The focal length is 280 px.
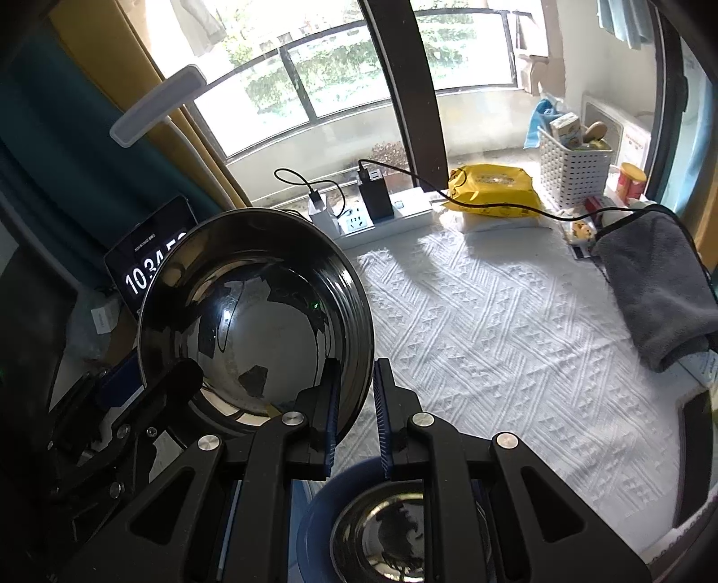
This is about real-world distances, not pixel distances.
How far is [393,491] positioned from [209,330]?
17.2 centimetres

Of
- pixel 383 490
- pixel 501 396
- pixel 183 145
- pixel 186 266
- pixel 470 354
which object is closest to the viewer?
pixel 186 266

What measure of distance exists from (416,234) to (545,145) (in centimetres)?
25.9

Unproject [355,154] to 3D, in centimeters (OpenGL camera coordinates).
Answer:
(-0.2, 94.5, -172.9)

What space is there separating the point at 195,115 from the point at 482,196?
2093 mm

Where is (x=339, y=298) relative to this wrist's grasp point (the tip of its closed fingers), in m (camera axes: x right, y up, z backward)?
(-0.009, 0.034, -0.002)

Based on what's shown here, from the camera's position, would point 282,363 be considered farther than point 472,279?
No

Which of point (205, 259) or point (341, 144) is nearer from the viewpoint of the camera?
point (205, 259)

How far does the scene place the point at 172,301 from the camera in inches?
4.90

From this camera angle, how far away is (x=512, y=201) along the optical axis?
31.4cm

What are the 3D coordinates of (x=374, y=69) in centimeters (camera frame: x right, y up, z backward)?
(12.8, 147.1, -138.0)

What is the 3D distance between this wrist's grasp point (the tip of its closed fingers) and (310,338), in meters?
0.030

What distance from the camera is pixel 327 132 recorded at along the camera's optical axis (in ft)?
5.354

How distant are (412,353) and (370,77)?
1878 millimetres

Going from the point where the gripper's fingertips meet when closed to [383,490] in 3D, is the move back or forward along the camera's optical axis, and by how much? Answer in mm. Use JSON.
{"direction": "forward", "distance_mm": 39}

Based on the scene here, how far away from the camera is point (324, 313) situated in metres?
0.140

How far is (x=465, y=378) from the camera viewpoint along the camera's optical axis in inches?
10.25

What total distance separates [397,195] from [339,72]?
1.610 m

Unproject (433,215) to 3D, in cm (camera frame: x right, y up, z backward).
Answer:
(12.3, 12.3, -41.4)

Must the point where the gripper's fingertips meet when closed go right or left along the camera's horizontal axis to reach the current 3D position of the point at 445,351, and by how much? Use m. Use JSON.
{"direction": "right", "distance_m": 0.097}

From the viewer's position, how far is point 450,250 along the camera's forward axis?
1.195 ft

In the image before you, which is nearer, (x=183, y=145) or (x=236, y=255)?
(x=236, y=255)

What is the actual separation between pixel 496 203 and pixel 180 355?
38.0 cm

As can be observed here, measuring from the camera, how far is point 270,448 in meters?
0.063

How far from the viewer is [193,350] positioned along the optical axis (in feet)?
0.433

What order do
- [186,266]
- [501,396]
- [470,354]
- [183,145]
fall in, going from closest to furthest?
1. [186,266]
2. [501,396]
3. [470,354]
4. [183,145]

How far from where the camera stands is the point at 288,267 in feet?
0.466
